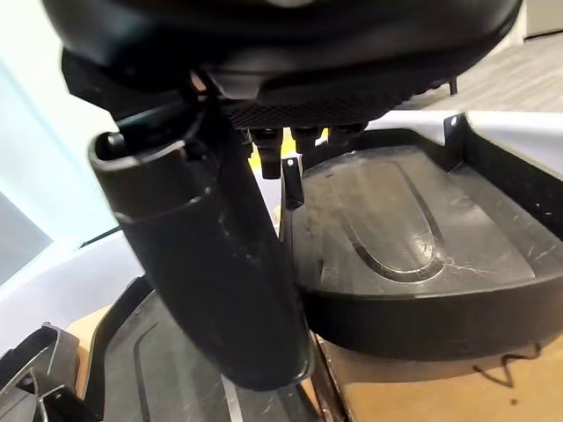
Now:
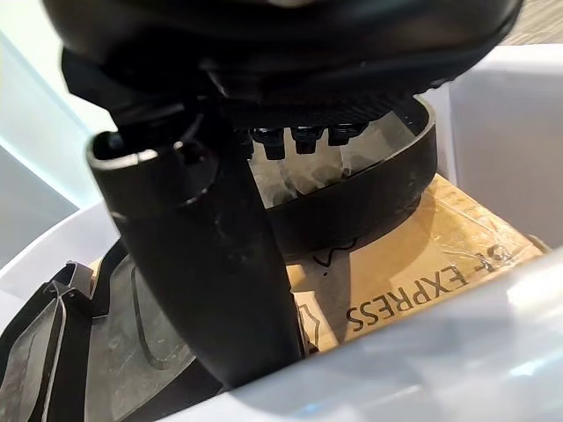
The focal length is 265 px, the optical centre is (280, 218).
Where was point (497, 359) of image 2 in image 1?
out of view
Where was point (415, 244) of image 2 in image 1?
out of view
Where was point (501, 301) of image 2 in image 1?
out of view
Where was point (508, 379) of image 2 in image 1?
out of view
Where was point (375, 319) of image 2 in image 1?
out of view
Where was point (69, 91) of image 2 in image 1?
on the gripper
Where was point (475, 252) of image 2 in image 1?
out of view
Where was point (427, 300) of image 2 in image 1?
out of view
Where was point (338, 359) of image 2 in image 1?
out of view
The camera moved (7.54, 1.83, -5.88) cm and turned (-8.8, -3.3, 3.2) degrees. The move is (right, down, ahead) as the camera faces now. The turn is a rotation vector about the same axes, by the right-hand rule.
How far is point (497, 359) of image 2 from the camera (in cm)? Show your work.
Match in image 1: out of view, so can't triangulate
Depth ≈ 6.6 cm
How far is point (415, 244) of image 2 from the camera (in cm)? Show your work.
Match in image 1: out of view, so can't triangulate
Depth ≈ 14.2 cm
